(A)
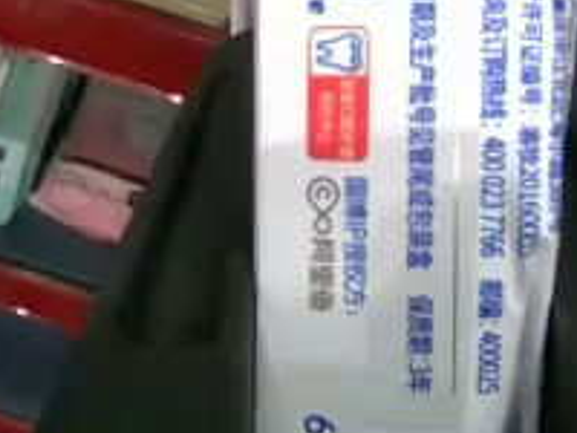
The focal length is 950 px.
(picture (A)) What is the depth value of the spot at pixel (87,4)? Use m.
approximately 0.399 m
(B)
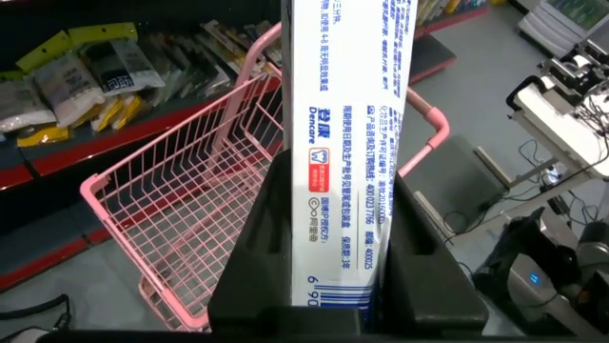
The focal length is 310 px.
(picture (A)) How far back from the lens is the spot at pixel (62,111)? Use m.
approximately 0.797 m
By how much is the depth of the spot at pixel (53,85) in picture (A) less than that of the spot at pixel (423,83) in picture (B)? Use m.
1.524 m
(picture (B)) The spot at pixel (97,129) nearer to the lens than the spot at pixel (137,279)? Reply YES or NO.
YES
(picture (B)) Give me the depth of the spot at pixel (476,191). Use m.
approximately 1.863 m
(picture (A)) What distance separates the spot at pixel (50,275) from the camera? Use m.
approximately 0.787 m
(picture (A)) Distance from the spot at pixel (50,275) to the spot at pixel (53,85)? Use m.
approximately 0.157 m
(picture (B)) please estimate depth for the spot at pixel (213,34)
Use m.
approximately 1.062 m
